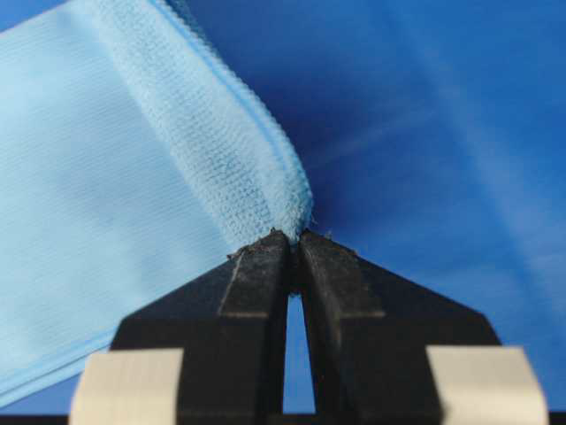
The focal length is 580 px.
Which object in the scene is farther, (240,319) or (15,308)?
(15,308)

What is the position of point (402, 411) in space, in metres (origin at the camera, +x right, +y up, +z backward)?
(0.016, -0.025, -0.076)

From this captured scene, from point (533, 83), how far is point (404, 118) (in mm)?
57

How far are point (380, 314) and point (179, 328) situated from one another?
0.099 ft

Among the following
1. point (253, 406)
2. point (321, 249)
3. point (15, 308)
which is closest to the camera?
point (253, 406)

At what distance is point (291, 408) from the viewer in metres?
0.220

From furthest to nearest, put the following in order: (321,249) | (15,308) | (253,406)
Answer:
(15,308) > (321,249) > (253,406)

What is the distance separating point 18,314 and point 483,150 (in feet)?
0.649

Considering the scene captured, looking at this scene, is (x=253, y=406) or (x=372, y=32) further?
(x=372, y=32)

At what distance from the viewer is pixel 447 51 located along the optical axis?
242 mm

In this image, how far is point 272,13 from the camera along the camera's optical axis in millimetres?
240

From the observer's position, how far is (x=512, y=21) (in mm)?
243

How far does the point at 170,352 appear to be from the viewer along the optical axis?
0.254 ft

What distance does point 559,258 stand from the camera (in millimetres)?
233

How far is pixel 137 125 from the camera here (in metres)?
0.225

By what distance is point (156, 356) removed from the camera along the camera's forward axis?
7.7cm

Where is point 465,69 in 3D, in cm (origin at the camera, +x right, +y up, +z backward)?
(7.8, 6.4, -24.2)

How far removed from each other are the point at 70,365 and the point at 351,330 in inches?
6.67

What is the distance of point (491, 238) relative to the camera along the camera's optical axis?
0.234 meters

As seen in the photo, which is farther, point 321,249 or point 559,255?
point 559,255

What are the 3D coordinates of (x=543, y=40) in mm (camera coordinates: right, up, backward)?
(111, 76, -241)

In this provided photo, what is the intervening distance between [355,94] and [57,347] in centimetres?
15.6

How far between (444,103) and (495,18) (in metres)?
0.043
